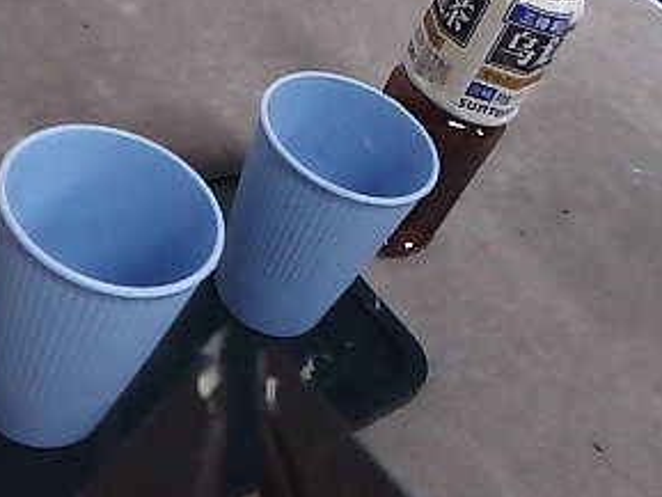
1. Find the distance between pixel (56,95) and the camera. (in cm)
57.5 centimeters
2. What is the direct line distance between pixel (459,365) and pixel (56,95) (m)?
0.266 meters
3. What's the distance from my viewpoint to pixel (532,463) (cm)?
52.9 centimeters
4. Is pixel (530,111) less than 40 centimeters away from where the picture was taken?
nope
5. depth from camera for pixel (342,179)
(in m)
0.504 meters
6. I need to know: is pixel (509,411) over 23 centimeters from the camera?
yep
